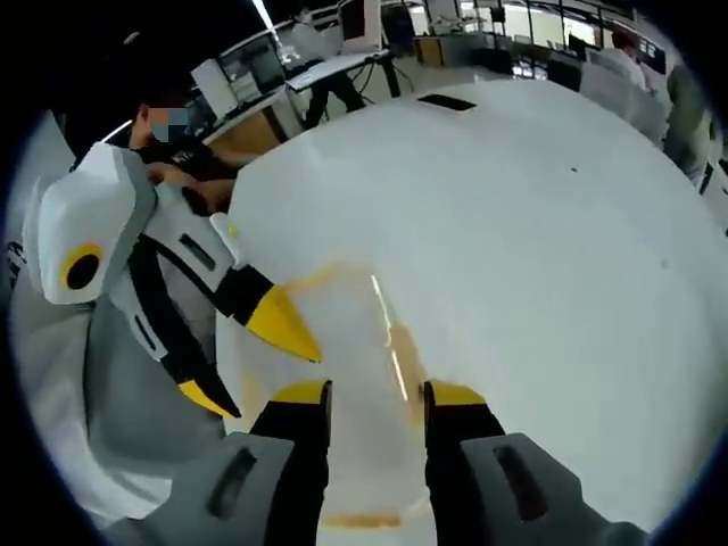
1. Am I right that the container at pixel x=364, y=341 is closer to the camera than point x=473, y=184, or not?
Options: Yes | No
Yes
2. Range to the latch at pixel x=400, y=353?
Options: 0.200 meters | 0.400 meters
0.200 meters
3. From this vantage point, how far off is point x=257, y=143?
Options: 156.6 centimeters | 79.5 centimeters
156.6 centimeters
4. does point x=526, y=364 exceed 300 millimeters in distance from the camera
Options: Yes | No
No
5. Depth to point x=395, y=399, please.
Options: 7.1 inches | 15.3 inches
7.1 inches
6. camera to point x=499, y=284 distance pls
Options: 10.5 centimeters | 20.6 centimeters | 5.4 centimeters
20.6 centimeters
